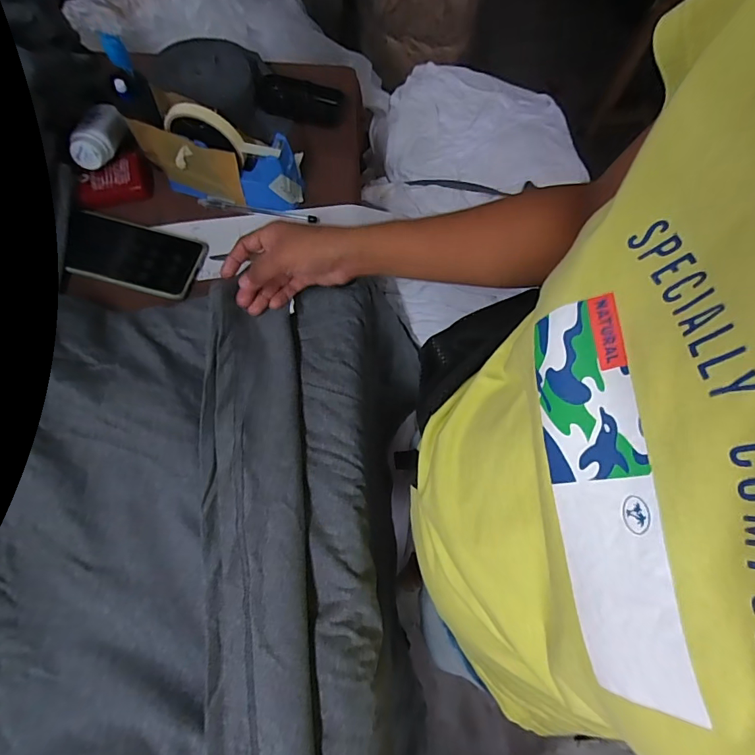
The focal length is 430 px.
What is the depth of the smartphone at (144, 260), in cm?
49.2
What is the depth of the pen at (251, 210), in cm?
52.4
